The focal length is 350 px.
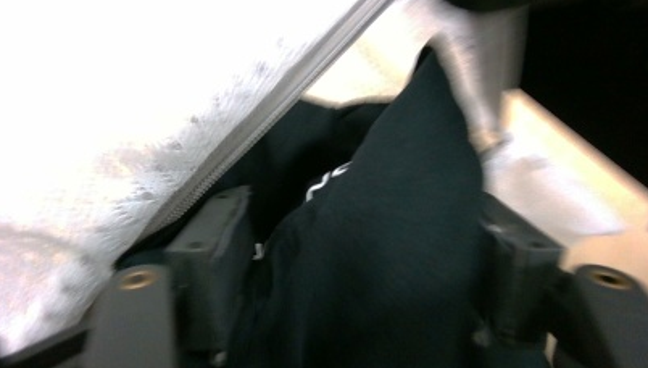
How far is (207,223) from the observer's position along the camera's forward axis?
0.275 feet

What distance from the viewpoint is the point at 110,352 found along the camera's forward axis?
0.168 feet

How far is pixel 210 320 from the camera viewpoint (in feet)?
0.240

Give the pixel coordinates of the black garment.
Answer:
(400, 234)

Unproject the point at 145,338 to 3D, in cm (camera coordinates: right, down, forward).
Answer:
(-2.8, 2.4, 5.4)

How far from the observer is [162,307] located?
6.0cm

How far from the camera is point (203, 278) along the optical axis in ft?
0.238

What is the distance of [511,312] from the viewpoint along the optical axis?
7.2 centimetres

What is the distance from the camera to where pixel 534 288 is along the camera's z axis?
70 millimetres

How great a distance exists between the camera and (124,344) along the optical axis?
0.053m
